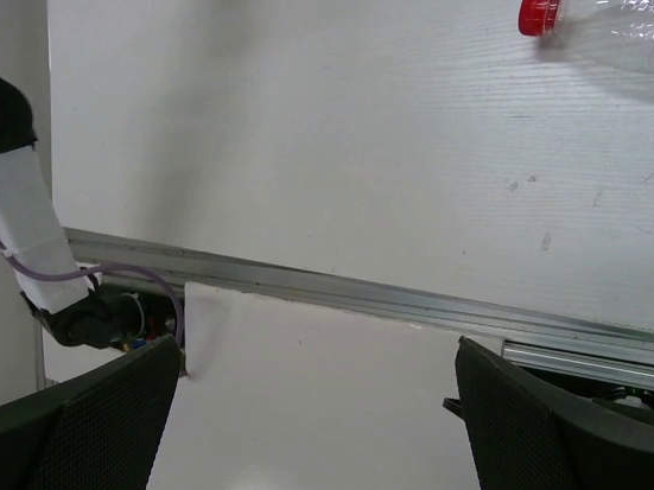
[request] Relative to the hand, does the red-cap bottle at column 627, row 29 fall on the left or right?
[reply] Right.
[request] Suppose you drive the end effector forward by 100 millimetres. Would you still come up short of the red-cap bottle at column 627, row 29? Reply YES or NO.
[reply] YES.
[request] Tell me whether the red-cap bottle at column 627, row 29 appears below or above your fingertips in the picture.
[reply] Above.
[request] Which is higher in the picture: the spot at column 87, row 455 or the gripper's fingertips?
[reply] The gripper's fingertips.
